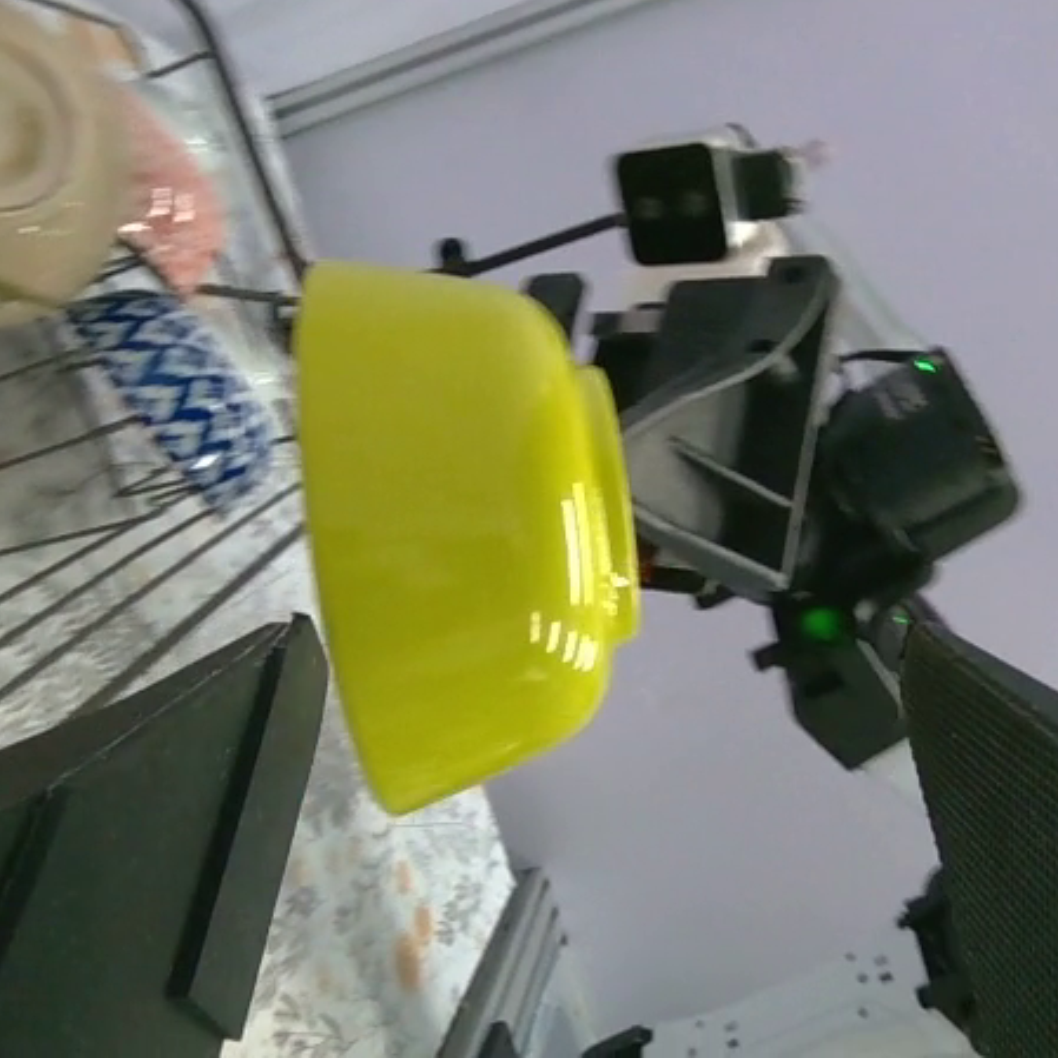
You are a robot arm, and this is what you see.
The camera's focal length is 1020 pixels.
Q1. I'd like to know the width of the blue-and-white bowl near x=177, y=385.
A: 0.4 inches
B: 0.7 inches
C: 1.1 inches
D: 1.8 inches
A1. D: 1.8 inches

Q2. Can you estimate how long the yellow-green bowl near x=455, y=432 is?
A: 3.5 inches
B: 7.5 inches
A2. A: 3.5 inches

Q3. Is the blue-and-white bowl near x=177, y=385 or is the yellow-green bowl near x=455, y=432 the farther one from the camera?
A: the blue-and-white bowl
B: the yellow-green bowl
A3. A: the blue-and-white bowl

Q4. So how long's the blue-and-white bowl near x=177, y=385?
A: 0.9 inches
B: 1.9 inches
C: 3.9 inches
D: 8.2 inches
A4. C: 3.9 inches

